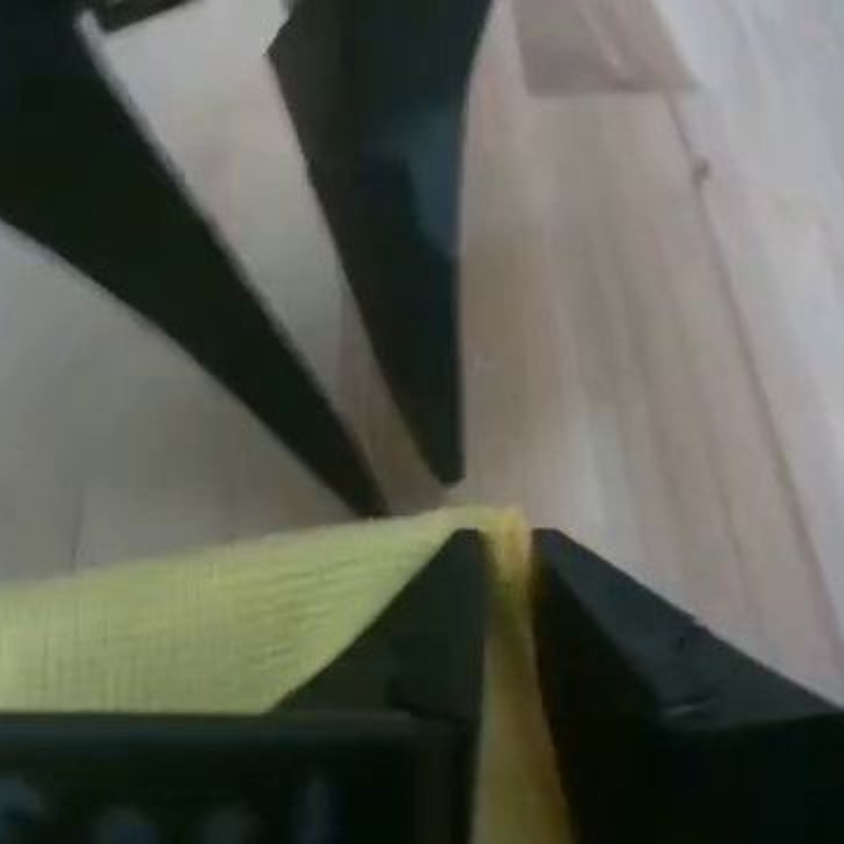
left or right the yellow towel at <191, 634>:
Left
